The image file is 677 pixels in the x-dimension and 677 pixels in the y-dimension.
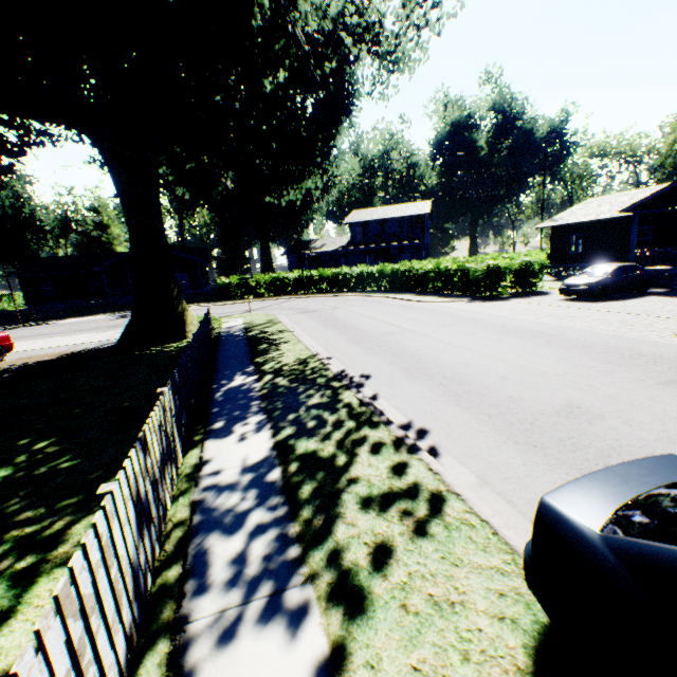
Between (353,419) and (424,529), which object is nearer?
(424,529)

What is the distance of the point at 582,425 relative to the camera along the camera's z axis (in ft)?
18.3

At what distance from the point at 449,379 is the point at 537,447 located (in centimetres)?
313

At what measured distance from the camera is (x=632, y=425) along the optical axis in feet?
17.9

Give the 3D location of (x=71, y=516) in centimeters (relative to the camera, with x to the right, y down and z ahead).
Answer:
(-351, 234, 445)

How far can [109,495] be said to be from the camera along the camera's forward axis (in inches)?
107

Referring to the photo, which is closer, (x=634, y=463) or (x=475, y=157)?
(x=634, y=463)

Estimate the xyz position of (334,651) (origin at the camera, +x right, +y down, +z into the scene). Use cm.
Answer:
(-3, 237, 256)

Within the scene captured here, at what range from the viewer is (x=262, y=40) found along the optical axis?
10773mm

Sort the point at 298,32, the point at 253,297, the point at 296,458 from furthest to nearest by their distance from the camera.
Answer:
the point at 253,297, the point at 298,32, the point at 296,458

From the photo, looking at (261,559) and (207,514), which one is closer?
(261,559)

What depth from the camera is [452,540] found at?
11.4 feet

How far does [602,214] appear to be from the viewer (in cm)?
2628

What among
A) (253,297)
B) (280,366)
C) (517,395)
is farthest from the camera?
(253,297)

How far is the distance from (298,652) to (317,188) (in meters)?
70.7

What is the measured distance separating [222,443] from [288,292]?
98.6ft

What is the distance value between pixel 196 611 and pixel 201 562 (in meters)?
0.54

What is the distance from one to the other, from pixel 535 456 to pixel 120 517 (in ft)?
16.8

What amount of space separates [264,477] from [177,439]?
1.66m

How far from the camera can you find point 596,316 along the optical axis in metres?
13.1

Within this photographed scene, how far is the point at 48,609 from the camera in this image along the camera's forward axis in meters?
1.80

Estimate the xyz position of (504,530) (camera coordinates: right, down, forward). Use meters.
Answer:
(1.72, 2.00, 3.52)

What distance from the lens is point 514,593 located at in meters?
2.87
